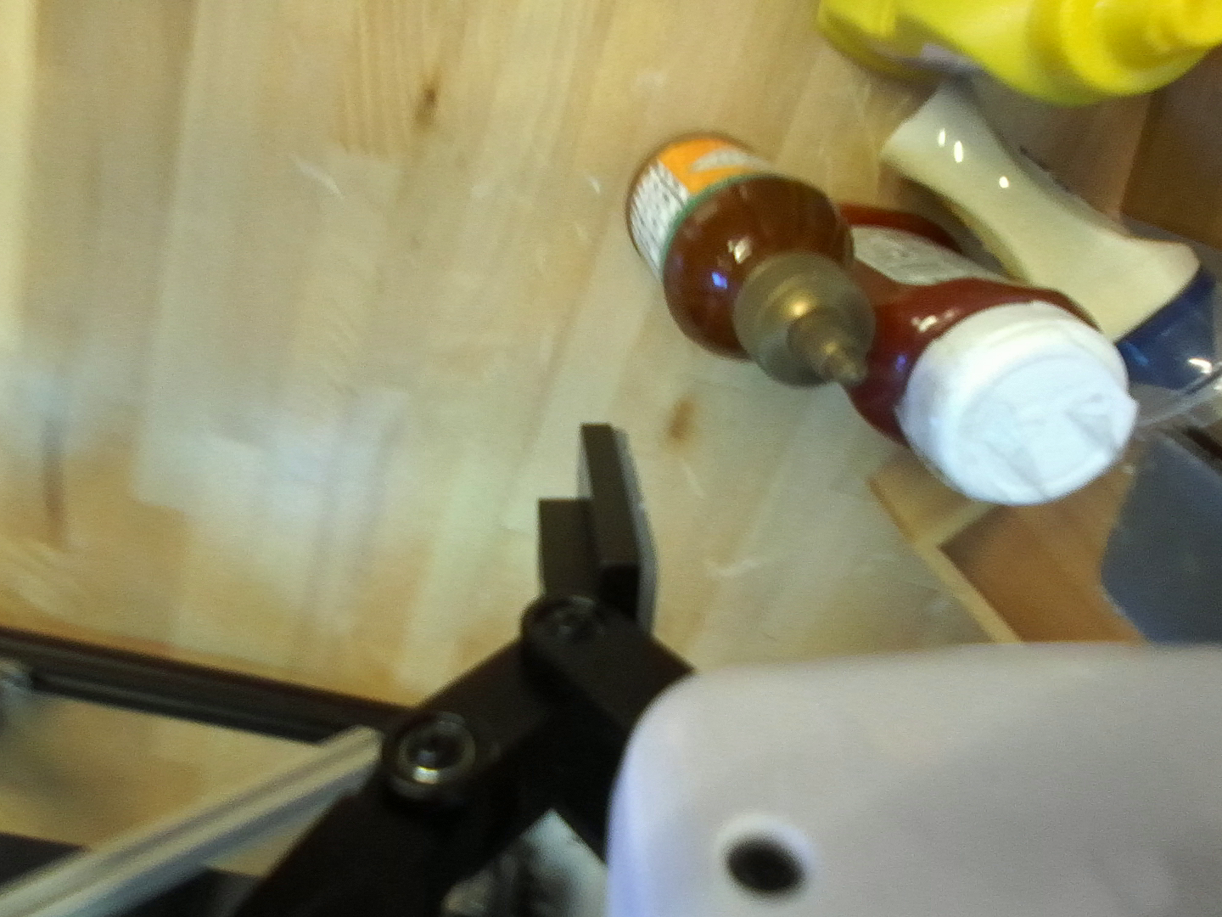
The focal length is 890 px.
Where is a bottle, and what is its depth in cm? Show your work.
Position in the image: (738, 230)
Opposite edges: (706, 347), (805, 183)
Span in pixels = √((805 - 706)² + (347 - 183)²) = 192 px
True span ≈ 5.3 cm
Distance = focal length · true span / span in pixels = 890 · 5.3 / 192 = 24.6 cm
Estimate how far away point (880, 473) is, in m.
0.41
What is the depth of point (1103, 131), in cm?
34.7
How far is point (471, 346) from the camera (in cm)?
38.2
